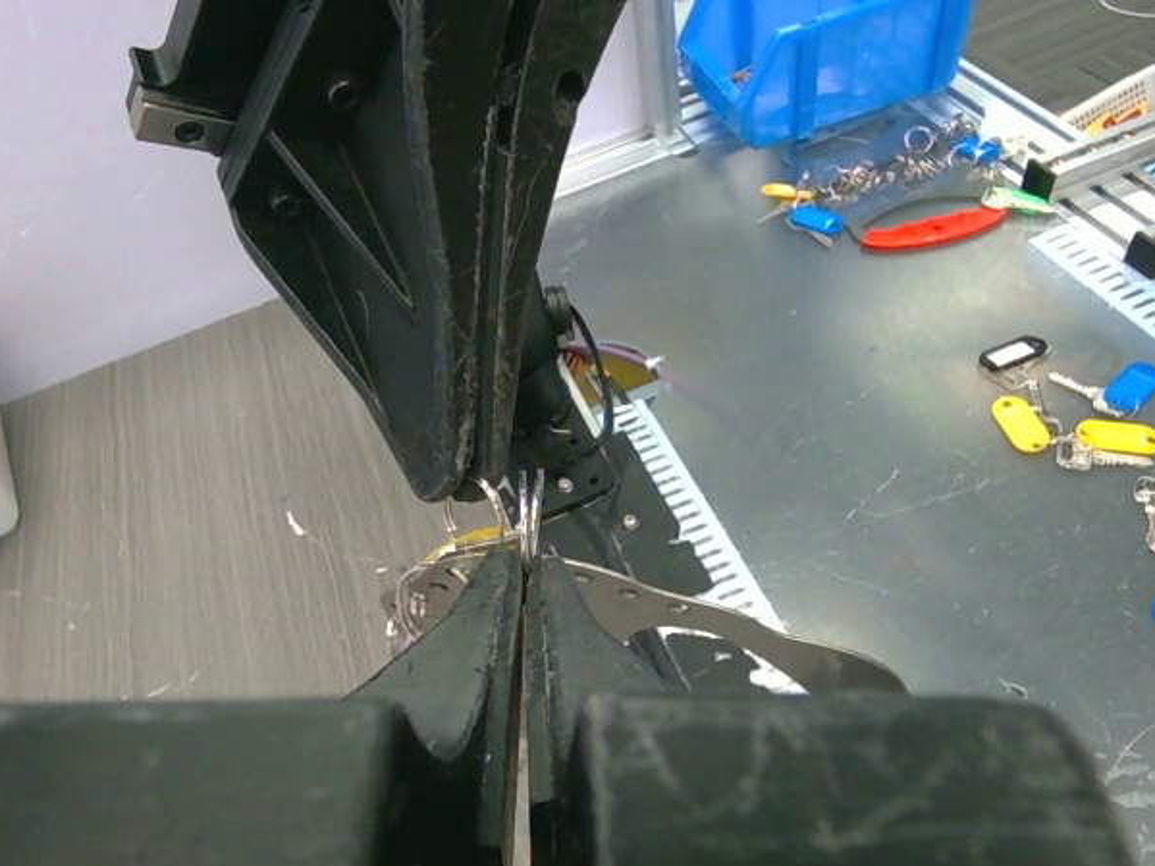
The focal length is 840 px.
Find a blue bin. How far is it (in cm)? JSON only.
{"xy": [837, 58], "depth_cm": 74.2}
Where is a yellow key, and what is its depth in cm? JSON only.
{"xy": [1109, 434], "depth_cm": 53.2}
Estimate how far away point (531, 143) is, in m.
0.15
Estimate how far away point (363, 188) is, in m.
0.17
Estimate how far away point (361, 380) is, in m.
0.17
